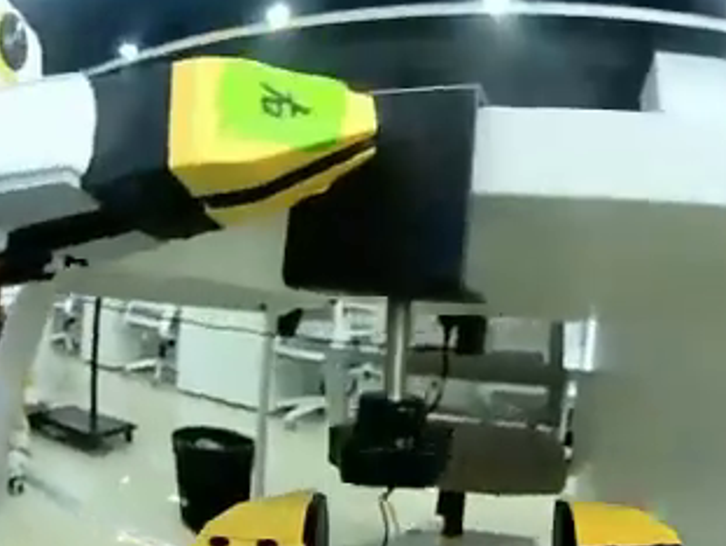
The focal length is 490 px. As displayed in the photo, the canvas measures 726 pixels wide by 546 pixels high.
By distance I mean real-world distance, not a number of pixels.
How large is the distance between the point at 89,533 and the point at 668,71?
3760mm

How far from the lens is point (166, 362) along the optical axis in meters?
3.30

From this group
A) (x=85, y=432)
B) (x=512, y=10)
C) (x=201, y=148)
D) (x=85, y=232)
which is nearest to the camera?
(x=201, y=148)

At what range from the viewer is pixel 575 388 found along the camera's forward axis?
3.830 feet

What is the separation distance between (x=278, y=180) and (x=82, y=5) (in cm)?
443.5

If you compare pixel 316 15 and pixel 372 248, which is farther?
pixel 316 15

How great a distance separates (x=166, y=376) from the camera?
3287 millimetres

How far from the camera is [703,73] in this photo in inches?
98.89

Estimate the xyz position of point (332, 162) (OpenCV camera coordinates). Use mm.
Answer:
(-7, -26, 114)

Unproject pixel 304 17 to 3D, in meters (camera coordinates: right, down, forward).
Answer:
(-0.489, -1.858, 3.273)

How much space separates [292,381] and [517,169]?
10.074 ft

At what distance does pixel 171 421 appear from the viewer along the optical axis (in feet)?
7.81

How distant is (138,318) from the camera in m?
3.31

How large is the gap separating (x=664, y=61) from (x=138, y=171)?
350.2 centimetres

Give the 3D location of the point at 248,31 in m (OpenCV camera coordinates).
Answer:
(-0.950, -1.844, 3.443)

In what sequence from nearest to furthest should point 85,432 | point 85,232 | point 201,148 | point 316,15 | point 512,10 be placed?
point 201,148
point 85,232
point 85,432
point 512,10
point 316,15

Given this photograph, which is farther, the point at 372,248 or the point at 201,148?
the point at 372,248

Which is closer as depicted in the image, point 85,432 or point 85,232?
point 85,232

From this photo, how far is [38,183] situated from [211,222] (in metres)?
0.05

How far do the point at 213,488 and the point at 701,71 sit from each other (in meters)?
3.53

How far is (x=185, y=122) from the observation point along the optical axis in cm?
9.0

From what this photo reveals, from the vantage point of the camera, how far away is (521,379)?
1.23 meters

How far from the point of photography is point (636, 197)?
10.1 centimetres
